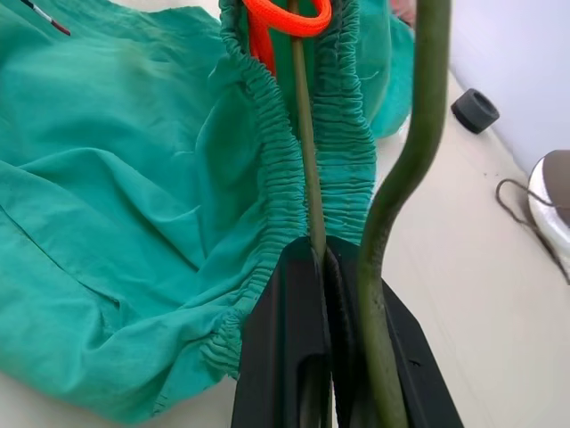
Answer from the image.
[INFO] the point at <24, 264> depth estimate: 13.7 cm
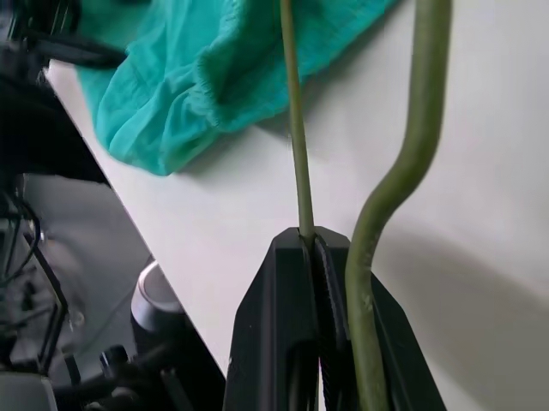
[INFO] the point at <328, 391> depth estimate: 6.4 cm
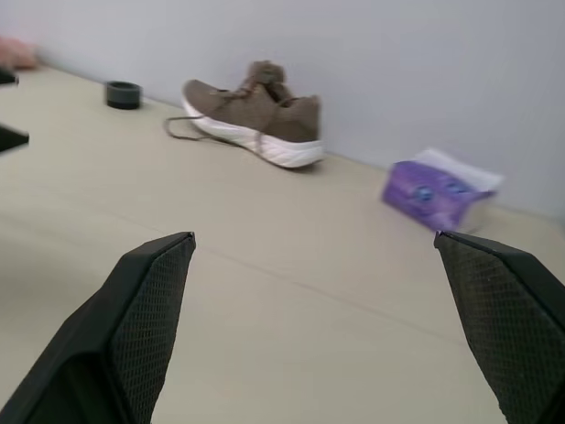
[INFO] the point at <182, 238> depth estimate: 9.6 cm
